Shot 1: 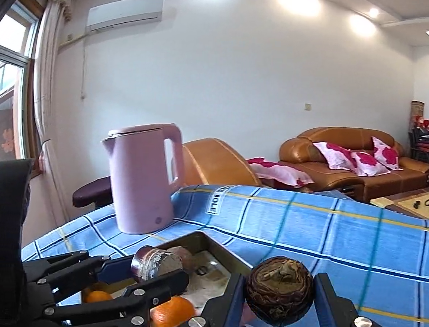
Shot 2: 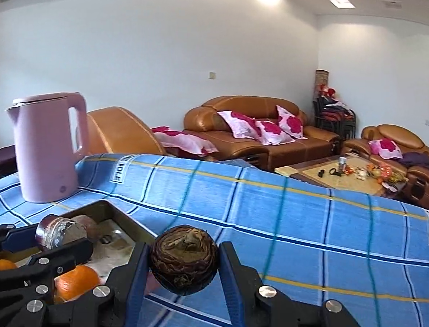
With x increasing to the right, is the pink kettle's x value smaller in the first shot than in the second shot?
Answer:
no
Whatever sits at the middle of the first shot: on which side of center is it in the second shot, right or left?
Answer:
left
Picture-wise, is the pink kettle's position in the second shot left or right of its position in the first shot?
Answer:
left
